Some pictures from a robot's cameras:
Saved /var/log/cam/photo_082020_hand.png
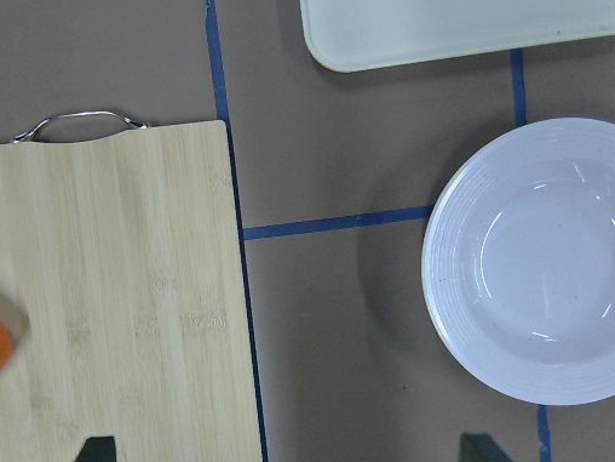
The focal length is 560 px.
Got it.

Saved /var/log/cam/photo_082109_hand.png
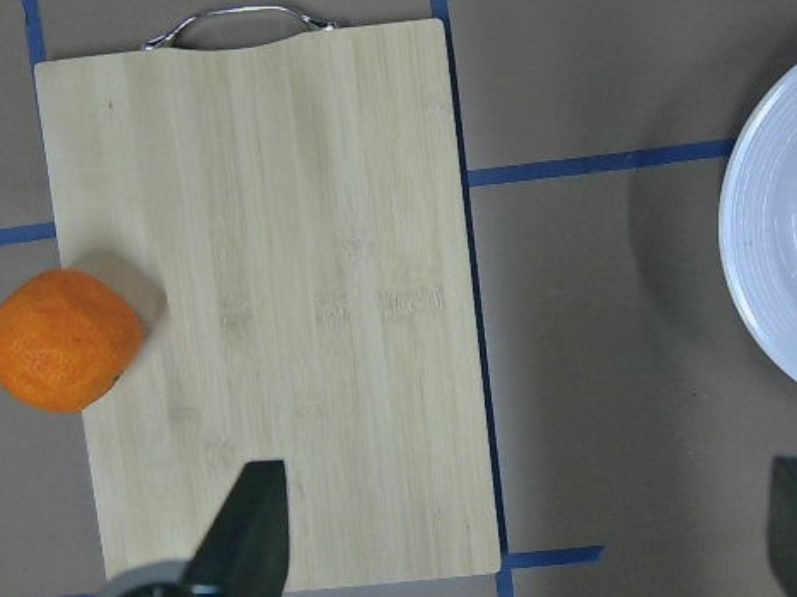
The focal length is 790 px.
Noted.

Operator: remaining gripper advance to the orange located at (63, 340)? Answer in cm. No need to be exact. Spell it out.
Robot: twenty-five centimetres
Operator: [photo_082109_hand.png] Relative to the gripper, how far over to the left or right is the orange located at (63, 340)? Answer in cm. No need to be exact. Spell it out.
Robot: left by twenty-two centimetres
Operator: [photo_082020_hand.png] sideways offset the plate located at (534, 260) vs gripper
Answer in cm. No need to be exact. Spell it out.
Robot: right by twenty-three centimetres
